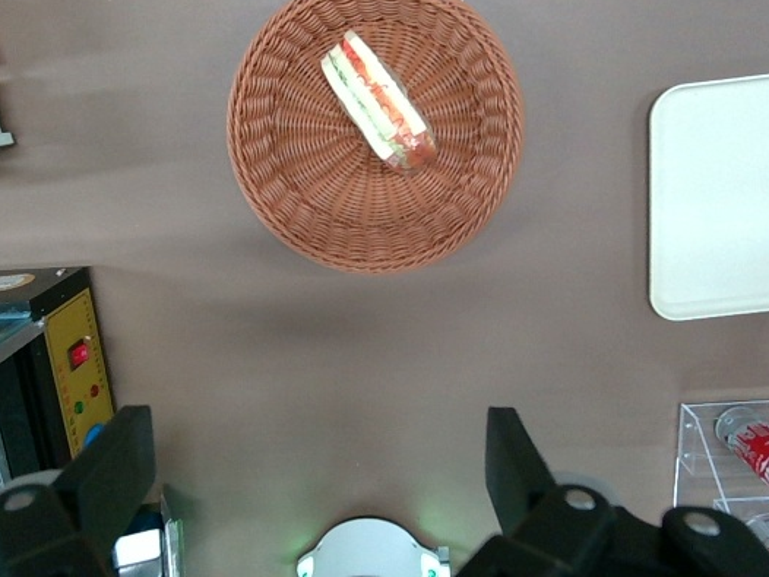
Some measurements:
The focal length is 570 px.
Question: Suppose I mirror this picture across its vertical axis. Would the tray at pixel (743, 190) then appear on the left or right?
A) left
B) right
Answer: A

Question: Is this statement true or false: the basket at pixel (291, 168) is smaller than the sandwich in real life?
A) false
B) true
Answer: A

